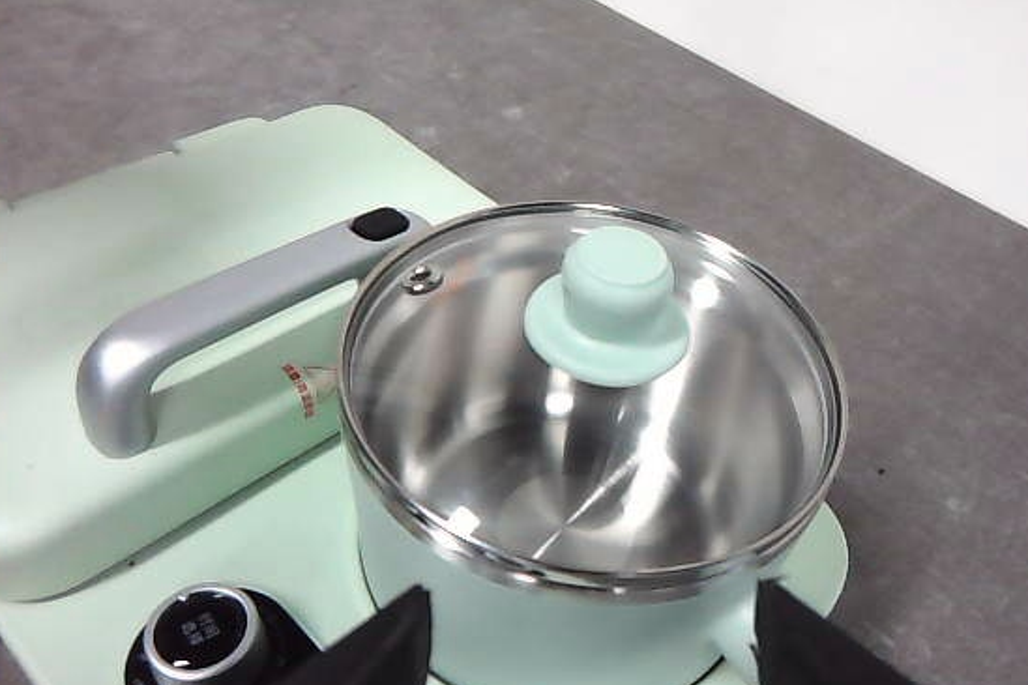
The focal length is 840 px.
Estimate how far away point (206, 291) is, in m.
0.28
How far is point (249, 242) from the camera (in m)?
0.36
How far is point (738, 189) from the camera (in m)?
0.61
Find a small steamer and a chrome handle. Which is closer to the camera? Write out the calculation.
Small steamer: pixel (558, 618), depth ≈ 22.4 cm
Chrome handle: pixel (203, 328), depth ≈ 27.7 cm
Comparison: 22.4 < 27.7
Closer to the camera: small steamer
